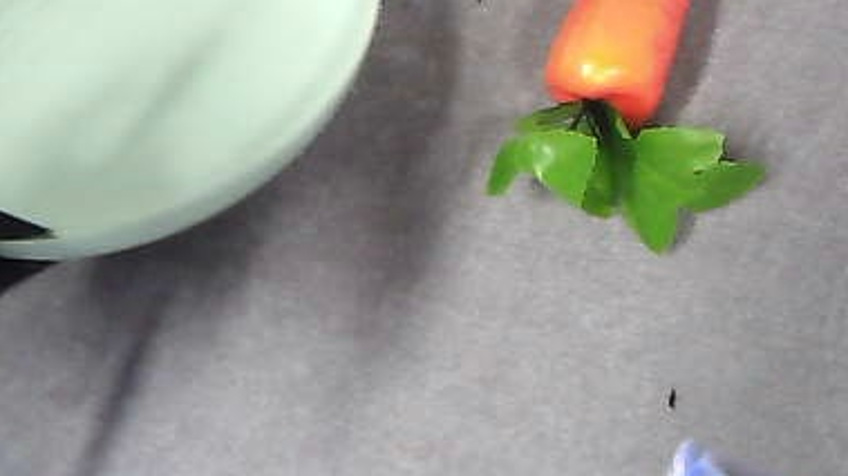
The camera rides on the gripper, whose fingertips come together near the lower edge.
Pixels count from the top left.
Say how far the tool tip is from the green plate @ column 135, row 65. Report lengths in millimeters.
293 mm

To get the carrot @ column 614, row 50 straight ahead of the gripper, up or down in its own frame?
up

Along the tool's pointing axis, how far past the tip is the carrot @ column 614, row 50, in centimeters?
20.8 cm

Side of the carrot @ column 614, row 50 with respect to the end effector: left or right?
right

